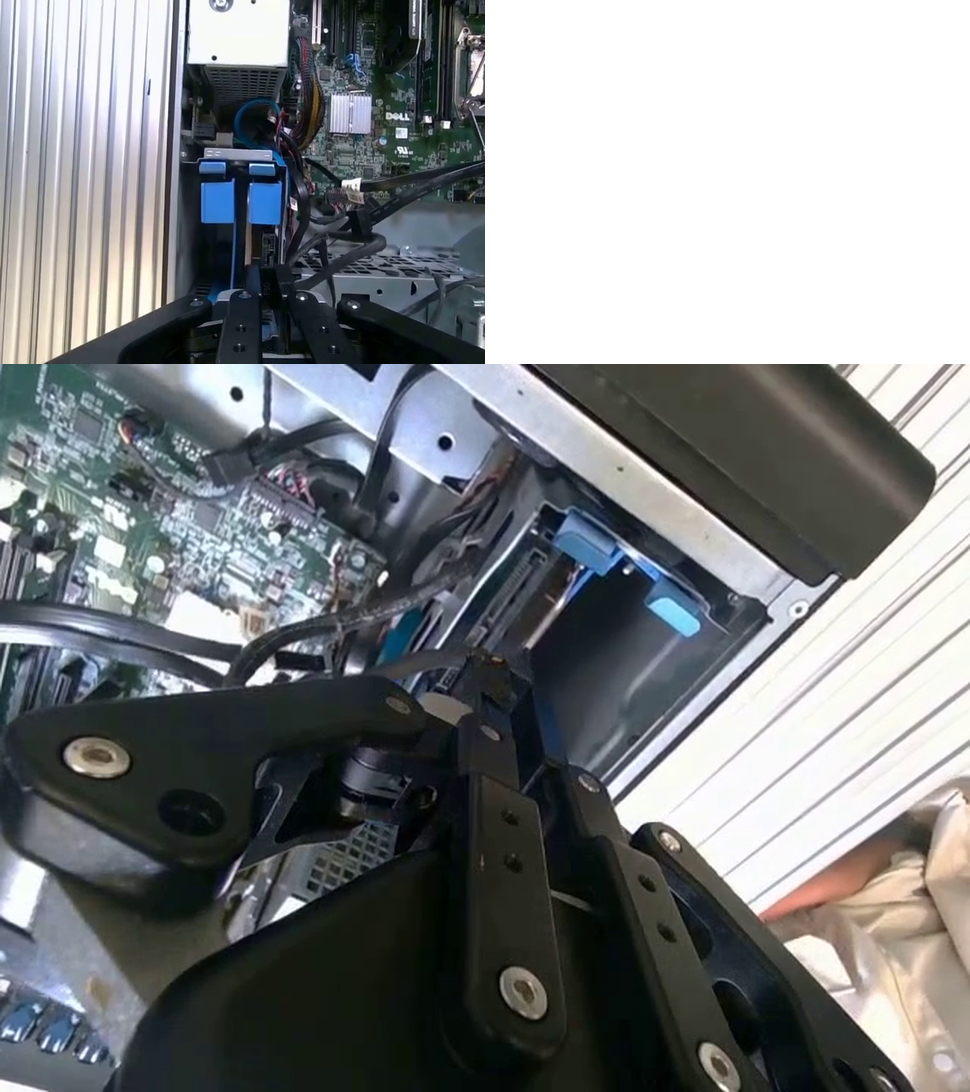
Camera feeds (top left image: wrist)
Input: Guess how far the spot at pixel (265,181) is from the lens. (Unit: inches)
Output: 7.8 inches.
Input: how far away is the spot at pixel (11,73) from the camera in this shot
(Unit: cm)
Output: 34.8 centimetres.
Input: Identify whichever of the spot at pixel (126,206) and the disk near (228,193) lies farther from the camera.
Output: The spot at pixel (126,206).
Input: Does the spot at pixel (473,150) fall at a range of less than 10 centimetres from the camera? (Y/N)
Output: N.
